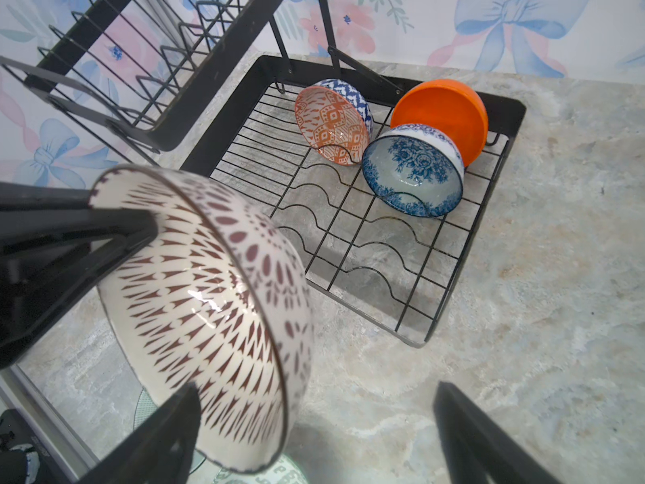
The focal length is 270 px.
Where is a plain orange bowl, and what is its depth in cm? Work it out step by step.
Position in the image: (442, 105)
Endpoints: (405, 94), (486, 136)
Size in pixels = sqrt((486 - 405)**2 + (136 - 94)**2) = 91 px
Real size ~ 10.0 cm
Depth = focal length * real size / size in pixels = 270 * 10.0 / 91 = 29.7 cm
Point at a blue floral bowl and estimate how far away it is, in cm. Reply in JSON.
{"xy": [412, 160], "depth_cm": 34.5}
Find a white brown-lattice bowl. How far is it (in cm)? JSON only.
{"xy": [205, 301], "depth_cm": 14.9}
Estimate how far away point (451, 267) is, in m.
0.330
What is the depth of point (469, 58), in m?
0.419
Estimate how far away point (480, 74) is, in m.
0.417
